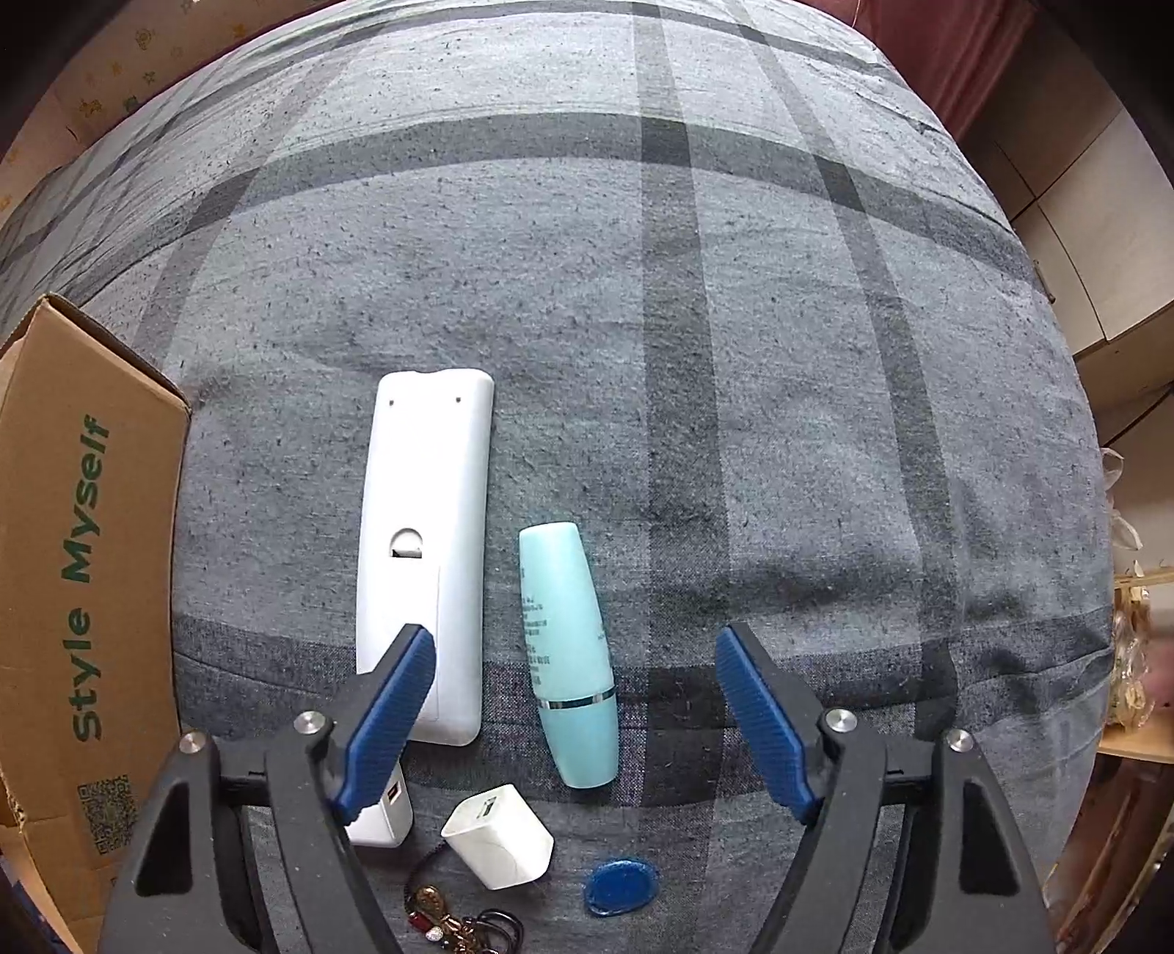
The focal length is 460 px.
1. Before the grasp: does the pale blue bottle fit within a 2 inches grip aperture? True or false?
true
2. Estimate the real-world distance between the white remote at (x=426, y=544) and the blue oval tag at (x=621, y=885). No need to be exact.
approx. 6 inches
